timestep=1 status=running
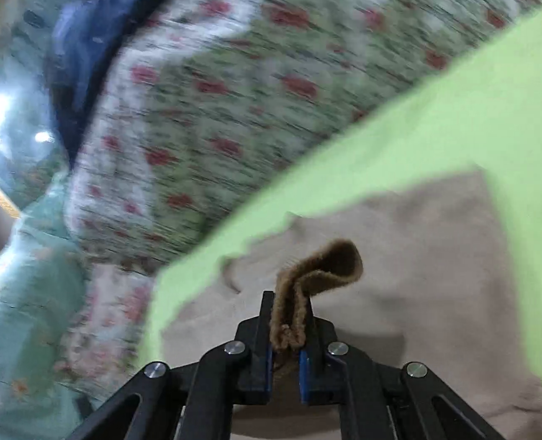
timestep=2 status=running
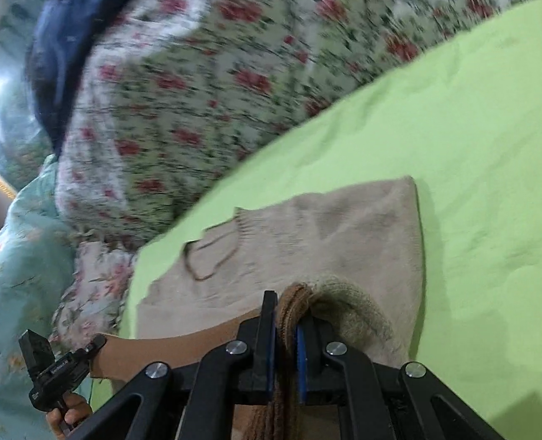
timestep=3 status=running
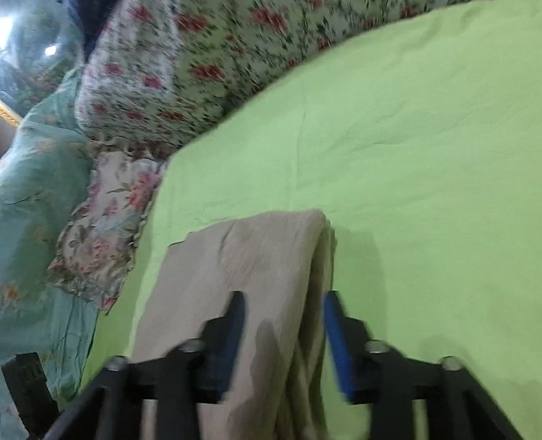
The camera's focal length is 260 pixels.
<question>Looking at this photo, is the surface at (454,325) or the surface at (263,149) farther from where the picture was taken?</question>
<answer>surface at (263,149)</answer>
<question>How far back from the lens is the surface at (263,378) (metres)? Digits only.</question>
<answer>0.120</answer>
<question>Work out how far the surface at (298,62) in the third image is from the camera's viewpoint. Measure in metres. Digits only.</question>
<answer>0.360</answer>
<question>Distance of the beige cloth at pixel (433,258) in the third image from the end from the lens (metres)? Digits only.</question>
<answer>0.161</answer>
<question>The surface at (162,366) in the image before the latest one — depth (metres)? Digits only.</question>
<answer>0.064</answer>
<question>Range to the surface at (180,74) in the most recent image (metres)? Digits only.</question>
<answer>0.381</answer>
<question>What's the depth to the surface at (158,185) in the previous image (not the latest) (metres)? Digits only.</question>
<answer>0.471</answer>
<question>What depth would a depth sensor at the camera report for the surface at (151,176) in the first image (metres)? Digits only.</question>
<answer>0.407</answer>
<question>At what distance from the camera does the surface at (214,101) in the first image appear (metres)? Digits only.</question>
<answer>0.335</answer>
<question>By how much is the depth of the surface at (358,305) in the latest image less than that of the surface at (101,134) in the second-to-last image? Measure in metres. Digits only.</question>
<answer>0.216</answer>
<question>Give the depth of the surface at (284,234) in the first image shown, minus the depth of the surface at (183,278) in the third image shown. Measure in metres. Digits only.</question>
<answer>0.063</answer>
